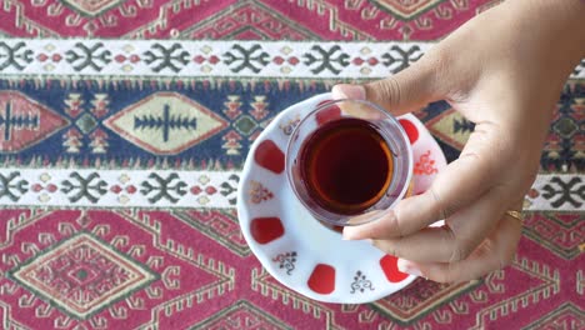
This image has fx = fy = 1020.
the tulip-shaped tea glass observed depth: 48.9 cm
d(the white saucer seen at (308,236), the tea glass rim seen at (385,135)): 9.4 cm
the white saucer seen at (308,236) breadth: 11.3 cm
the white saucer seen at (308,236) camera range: 55.4 cm
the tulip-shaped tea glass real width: 6.0 cm
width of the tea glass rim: 6.1 cm
